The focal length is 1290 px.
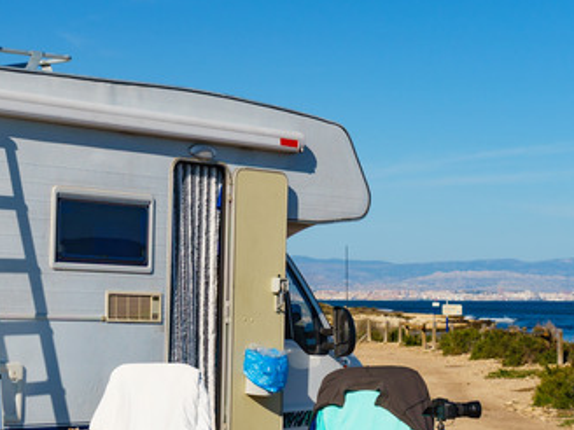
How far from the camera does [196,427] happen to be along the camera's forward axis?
765cm

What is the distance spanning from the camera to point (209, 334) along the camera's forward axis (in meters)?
8.63

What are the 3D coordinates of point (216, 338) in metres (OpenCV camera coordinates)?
(-0.48, 0.83, 8.67)

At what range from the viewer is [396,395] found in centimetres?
789

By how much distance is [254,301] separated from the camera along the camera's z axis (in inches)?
346

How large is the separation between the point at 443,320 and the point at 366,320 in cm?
403

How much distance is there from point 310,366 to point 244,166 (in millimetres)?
1579

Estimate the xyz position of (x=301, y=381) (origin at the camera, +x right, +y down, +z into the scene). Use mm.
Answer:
(106, 1200, 9242)

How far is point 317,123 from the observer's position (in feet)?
31.0

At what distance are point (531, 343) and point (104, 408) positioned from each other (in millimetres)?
20477

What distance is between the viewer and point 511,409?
59.3ft

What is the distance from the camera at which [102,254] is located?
8008mm

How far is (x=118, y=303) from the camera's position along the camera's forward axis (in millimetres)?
8064

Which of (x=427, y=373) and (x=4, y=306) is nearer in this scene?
(x=4, y=306)

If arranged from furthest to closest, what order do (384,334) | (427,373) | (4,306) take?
1. (384,334)
2. (427,373)
3. (4,306)

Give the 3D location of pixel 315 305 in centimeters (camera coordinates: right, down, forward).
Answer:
(21, 67, 958)

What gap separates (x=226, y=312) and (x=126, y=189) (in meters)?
1.13

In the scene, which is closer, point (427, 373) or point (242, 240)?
point (242, 240)

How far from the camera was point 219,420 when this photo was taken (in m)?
8.57

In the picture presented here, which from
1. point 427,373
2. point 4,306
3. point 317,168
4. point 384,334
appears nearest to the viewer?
point 4,306

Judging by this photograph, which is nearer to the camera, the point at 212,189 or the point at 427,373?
the point at 212,189

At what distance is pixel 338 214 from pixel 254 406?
1.69m

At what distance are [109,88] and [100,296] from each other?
131cm
